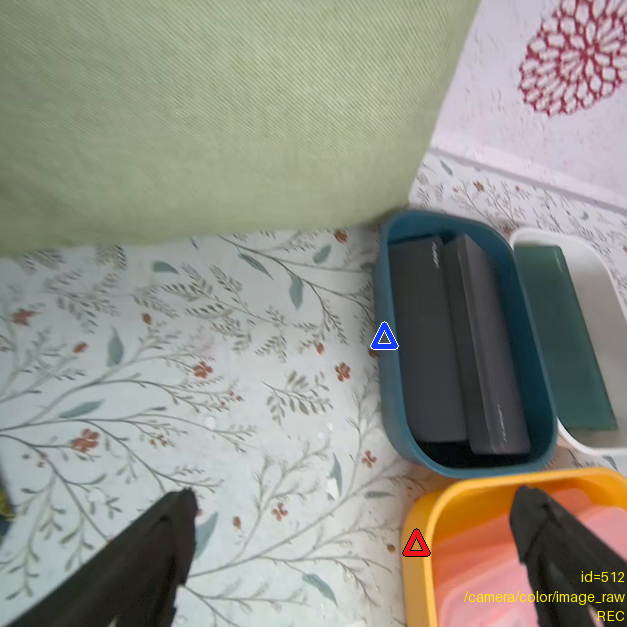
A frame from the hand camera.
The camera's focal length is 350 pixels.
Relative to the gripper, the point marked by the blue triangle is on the right.
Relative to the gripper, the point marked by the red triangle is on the right.
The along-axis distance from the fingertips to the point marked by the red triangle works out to 9.8 centimeters.
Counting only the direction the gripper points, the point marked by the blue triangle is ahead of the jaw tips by 21.2 centimeters.
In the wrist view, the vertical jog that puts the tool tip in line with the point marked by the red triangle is 17.5 centimeters down.
